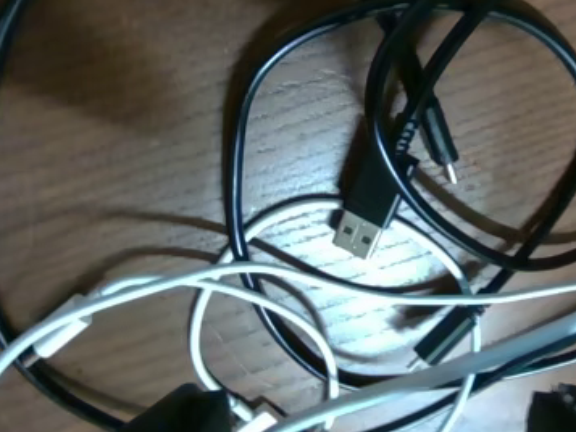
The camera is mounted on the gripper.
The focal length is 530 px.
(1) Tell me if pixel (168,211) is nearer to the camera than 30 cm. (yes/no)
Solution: yes
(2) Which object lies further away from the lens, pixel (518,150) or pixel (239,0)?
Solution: pixel (518,150)
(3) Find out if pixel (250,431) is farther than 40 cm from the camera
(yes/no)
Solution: no
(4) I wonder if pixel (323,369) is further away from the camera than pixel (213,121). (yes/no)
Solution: yes
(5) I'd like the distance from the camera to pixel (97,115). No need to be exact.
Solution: 14 cm
